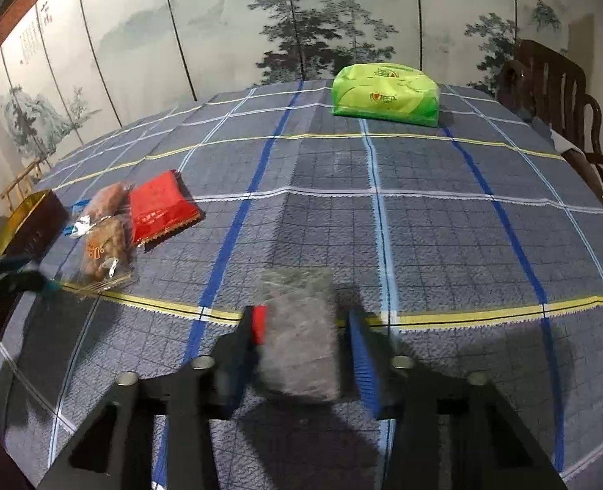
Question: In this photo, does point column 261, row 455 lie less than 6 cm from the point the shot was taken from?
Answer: no

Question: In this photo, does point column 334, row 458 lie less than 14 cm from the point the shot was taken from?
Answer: yes

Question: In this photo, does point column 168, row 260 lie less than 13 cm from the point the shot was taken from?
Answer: no

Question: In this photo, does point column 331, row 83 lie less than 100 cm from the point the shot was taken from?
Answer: yes

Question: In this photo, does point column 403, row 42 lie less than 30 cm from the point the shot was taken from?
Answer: no

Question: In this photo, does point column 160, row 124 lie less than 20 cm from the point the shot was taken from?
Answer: no

